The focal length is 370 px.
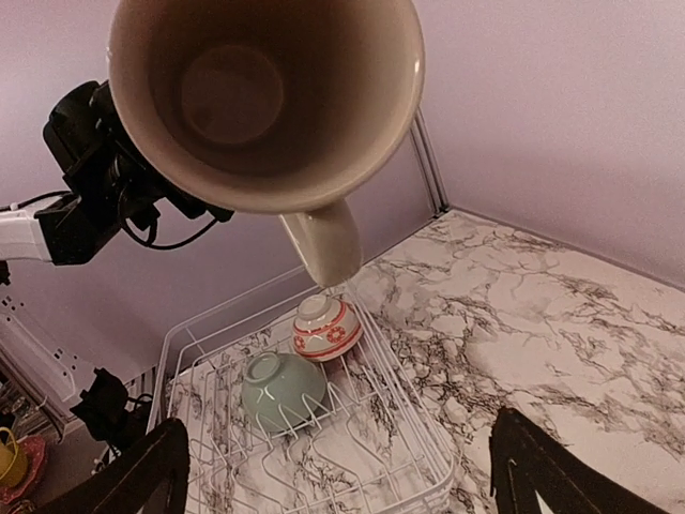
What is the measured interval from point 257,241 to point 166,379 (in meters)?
0.346

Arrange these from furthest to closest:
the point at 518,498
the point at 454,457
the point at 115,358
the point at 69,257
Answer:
the point at 115,358 > the point at 454,457 > the point at 69,257 > the point at 518,498

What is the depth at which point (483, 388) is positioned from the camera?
0.389 metres

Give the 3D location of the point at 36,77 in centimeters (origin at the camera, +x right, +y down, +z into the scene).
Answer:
(-52.5, -31.2, 45.2)

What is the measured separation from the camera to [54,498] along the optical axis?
0.431m

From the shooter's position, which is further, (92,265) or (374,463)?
(92,265)

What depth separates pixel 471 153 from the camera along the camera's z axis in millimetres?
668

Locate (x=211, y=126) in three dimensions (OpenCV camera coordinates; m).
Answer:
(-0.059, -0.062, 0.165)

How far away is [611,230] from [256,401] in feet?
1.823

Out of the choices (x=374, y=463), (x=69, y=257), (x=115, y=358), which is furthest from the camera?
(x=115, y=358)

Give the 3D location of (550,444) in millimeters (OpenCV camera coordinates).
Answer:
(51, 45, 69)

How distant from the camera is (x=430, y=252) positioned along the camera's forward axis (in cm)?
67.7

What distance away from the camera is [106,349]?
0.654 metres

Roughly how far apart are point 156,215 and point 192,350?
48.7 cm

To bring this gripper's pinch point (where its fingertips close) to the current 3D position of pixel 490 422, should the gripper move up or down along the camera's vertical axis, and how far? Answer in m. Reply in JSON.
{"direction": "down", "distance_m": 0.130}

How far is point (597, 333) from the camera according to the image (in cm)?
36.9

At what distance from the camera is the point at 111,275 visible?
2.037 ft

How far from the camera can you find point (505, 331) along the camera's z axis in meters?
0.445

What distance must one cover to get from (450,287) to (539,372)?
0.225m

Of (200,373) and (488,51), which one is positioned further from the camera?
(200,373)

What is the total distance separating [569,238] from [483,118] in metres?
0.257

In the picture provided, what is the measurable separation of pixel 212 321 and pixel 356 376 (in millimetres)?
368

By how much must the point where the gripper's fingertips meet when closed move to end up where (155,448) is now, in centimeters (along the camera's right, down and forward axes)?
(-4.5, -0.4, -1.8)

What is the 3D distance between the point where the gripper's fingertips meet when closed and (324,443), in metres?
0.362

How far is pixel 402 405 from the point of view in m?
0.415

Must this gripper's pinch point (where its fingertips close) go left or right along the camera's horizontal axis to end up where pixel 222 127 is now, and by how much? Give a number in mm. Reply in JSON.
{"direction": "left", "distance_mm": 55}
